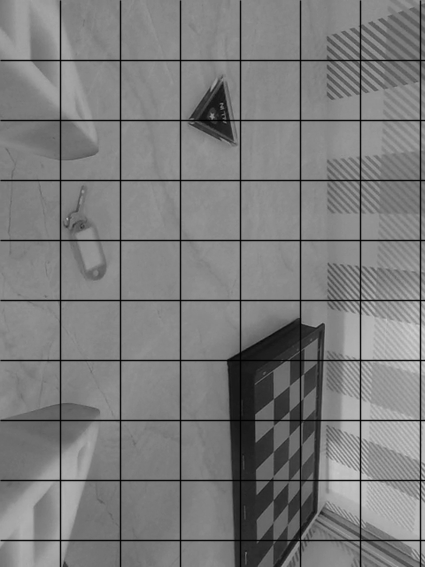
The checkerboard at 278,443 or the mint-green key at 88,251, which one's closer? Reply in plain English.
It's the mint-green key.

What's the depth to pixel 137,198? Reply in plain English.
About 299 millimetres from the camera.

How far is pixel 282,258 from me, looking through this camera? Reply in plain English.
I'd say 489 millimetres.

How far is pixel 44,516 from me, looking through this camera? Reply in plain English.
Estimated at 72 millimetres.

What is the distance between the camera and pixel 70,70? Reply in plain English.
I'd estimate 75 millimetres.

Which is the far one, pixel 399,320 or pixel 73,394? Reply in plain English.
Pixel 399,320 is more distant.

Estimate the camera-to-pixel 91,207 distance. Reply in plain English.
It's about 268 millimetres away.

